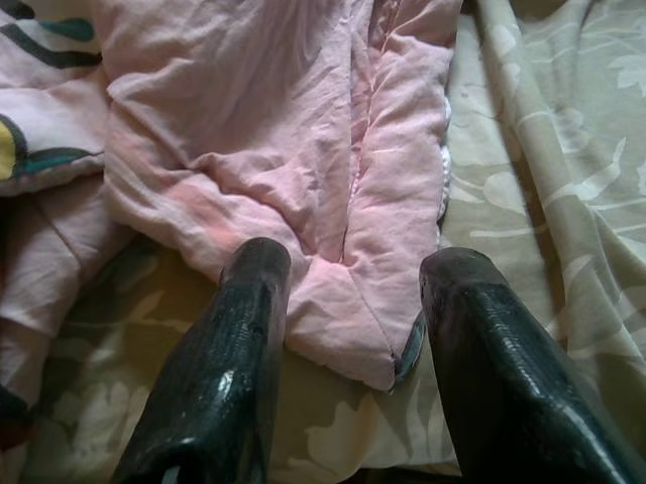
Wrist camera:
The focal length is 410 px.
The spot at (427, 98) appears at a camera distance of 247 mm.
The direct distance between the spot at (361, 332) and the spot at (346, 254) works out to 40 mm.
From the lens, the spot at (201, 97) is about 190 mm away.
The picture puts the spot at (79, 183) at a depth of 183 mm.
